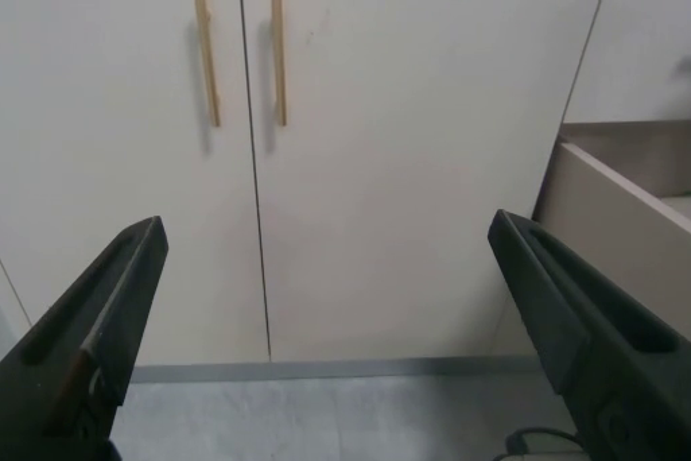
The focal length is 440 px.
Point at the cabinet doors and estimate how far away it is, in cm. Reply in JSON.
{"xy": [393, 175], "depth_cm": 58.3}
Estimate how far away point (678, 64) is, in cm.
50.6
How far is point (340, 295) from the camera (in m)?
0.70
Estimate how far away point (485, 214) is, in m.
0.62
